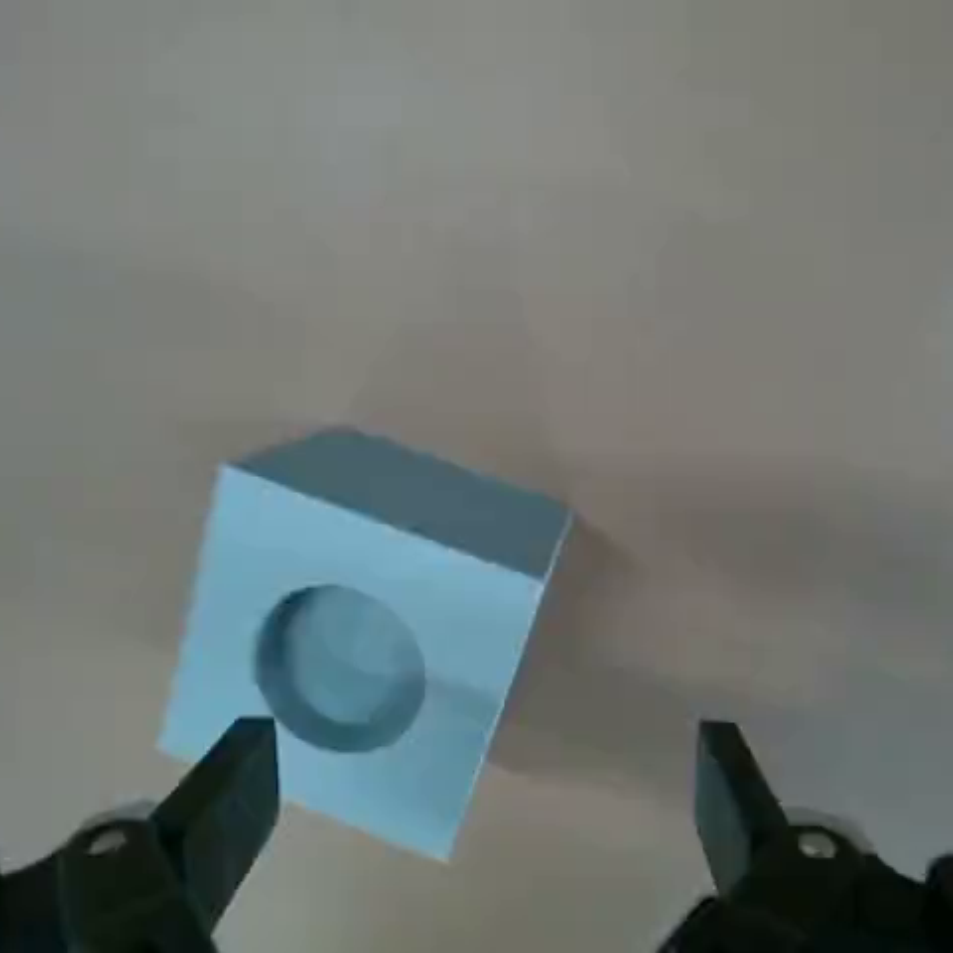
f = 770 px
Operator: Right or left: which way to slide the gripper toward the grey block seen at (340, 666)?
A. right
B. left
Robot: B. left
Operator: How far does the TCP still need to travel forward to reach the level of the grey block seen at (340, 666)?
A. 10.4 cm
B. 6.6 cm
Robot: B. 6.6 cm
